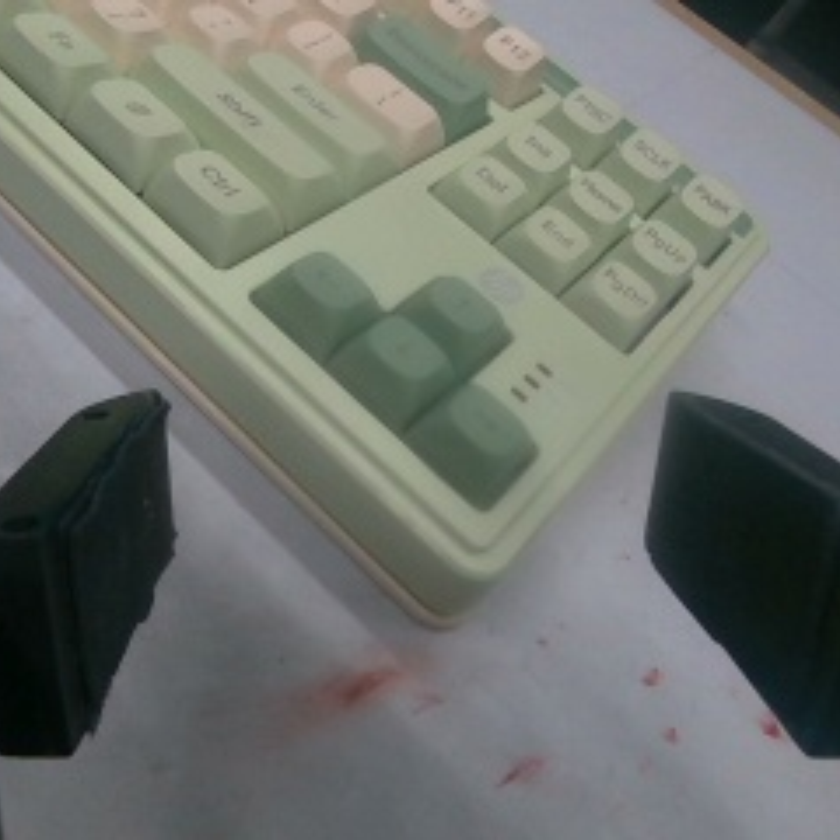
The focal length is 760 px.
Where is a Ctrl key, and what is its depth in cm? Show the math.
Location: (201, 194)
Opposite edges: (173, 164), (257, 248)
Apparent span = √((257 − 173)² + (248 − 164)²) = 119 px
Physical span ≈ 2.2 cm
Depth = focal length × physical span / apparent span = 760 × 2.2 / 119 = 14.1 cm
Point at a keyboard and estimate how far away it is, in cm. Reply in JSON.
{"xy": [418, 260], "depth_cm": 15.9}
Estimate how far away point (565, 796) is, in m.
0.129
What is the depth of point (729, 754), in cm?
14.5
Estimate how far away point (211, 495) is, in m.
0.139
